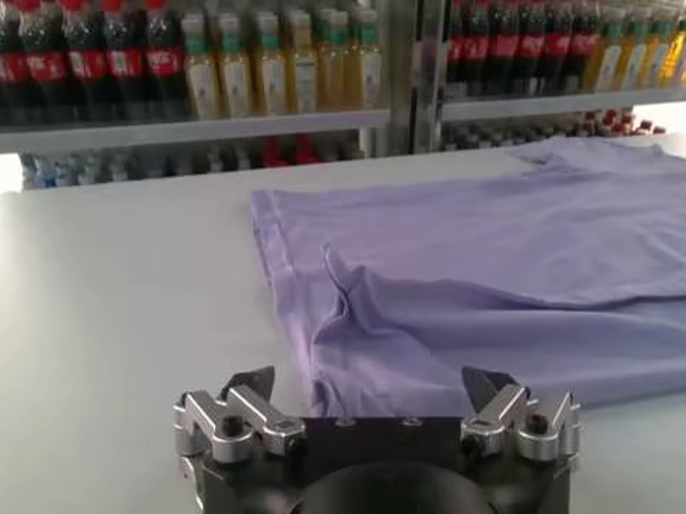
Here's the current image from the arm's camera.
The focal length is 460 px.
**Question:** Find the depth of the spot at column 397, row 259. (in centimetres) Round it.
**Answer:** Depth: 37 centimetres.

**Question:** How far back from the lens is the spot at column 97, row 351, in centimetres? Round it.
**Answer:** Depth: 28 centimetres.

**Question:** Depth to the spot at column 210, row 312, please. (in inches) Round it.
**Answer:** It's about 12 inches away.

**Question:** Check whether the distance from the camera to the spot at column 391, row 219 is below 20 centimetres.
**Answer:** No

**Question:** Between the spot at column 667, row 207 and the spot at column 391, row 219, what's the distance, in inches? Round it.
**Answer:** Roughly 11 inches.

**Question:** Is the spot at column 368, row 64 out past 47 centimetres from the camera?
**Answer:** Yes

